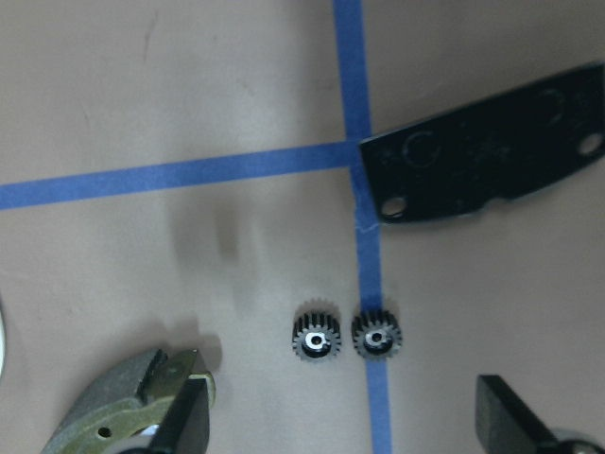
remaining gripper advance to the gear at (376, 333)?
0.035 metres
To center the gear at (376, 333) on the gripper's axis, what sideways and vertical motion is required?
right: 0.019 metres, up: 0.007 metres
